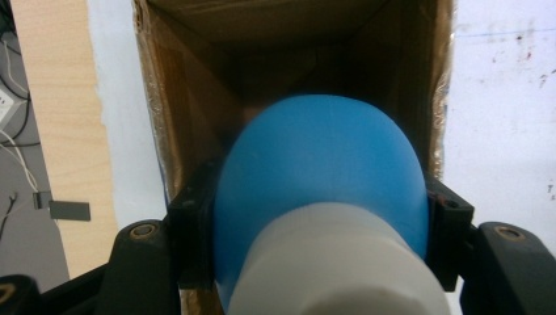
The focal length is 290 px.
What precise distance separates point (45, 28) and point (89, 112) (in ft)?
0.289

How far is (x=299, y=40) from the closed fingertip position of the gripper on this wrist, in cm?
12.3

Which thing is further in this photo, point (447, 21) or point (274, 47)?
point (274, 47)

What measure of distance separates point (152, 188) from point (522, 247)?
0.976 feet

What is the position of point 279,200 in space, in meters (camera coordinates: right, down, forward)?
(0.000, 0.010, 0.069)

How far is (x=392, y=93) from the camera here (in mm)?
126

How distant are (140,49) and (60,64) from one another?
9.94 inches

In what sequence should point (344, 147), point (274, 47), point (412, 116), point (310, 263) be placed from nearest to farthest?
1. point (310, 263)
2. point (344, 147)
3. point (412, 116)
4. point (274, 47)

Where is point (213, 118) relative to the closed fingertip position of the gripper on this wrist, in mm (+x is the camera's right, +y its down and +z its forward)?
(-47, -30, 51)

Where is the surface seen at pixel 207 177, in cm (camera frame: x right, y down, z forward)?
(-2.2, 0.6, 9.1)

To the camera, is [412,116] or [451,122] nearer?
[412,116]

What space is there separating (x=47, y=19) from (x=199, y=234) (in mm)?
323

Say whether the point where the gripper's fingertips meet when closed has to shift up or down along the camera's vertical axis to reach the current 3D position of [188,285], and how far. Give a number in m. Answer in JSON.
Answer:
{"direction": "down", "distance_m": 0.027}

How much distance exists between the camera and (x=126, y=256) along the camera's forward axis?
6.1 centimetres

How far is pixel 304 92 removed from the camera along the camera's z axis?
0.817 ft

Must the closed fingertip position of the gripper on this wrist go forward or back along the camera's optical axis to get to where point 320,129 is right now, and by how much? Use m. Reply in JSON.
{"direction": "back", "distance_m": 0.040}

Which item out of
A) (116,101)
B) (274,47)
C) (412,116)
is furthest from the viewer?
(116,101)

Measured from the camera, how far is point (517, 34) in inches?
9.26

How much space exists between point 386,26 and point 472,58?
159 millimetres

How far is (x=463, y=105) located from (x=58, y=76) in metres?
0.387

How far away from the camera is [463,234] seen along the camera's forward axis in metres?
0.075

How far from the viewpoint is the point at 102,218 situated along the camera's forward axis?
31.4 cm

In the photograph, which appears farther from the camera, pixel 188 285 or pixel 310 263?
pixel 188 285

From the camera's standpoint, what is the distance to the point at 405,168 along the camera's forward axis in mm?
77

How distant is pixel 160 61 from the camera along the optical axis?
106mm

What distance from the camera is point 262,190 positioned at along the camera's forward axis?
0.071 metres

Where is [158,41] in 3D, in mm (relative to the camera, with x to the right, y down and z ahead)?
(-44, -43, 104)
